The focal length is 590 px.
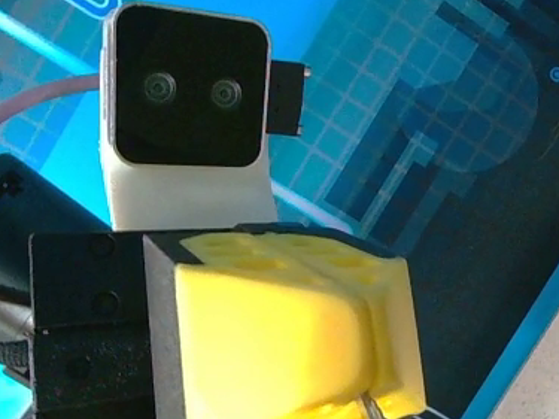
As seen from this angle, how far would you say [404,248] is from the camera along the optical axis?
2.377ft

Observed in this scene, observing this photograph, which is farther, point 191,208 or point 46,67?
point 46,67

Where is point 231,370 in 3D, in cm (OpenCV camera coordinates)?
(-0.8, 2.8, 10.2)

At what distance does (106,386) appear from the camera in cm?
15.2

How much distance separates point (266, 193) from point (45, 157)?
58.9cm

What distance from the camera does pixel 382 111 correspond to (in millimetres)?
718

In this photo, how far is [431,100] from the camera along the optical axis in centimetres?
71.6

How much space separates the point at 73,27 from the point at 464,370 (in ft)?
2.06

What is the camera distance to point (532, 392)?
0.59 m

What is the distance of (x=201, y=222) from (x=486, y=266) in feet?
2.03

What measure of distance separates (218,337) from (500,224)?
68.2 centimetres

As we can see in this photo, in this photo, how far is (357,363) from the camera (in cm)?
9.2

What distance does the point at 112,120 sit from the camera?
6.39 inches

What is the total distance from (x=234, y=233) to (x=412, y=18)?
635 millimetres

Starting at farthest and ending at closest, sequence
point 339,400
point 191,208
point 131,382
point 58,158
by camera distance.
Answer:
point 58,158, point 191,208, point 131,382, point 339,400

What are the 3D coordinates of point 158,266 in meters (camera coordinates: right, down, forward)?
(-0.025, 0.012, 0.127)

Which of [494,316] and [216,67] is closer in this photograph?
[216,67]

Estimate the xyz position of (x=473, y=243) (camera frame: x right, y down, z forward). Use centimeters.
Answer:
(24.7, 4.4, 72.2)

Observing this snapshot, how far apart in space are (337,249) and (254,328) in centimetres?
4.1

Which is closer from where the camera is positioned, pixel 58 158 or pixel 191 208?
pixel 191 208

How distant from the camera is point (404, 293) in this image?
0.11 m

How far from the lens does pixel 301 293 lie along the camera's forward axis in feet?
0.32

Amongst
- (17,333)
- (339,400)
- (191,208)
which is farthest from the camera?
(17,333)
